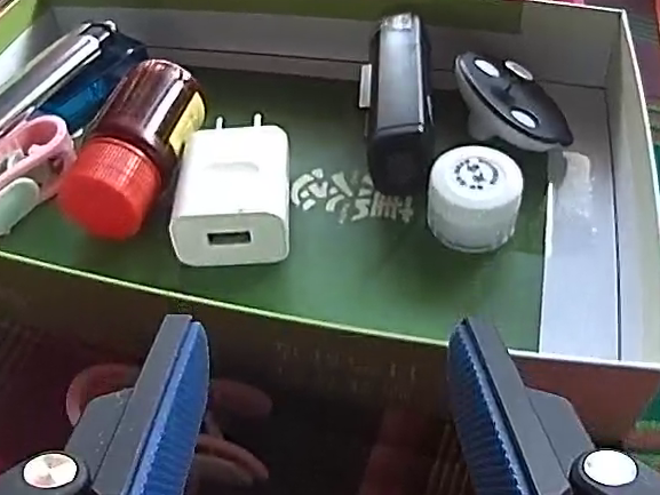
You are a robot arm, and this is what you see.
If the red cap at pixel (106, 192) is the target, which direction of camera turn would worsen the aim, right or left?

Right

Camera's view: is leftward or rightward the way to push the white bottle cap at pixel (475, 188) so it ends up touching the red cap at pixel (106, 192)?

Leftward

